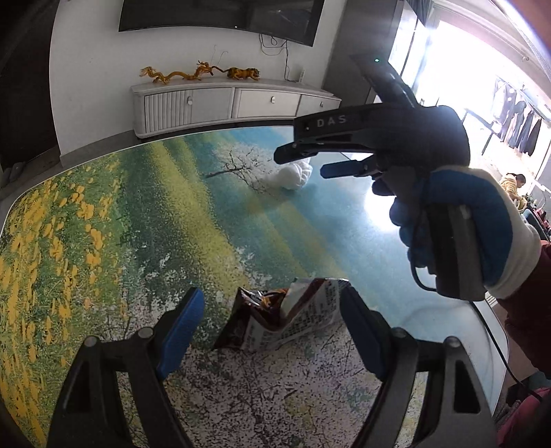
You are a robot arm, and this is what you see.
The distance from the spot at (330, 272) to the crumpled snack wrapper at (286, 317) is 0.08 m.
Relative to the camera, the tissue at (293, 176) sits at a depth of 0.22 m.
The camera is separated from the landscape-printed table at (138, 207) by 0.18 m.
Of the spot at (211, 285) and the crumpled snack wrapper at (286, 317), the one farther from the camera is the spot at (211, 285).
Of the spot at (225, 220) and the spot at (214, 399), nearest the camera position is the spot at (214, 399).
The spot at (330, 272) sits 0.17 m from the camera.
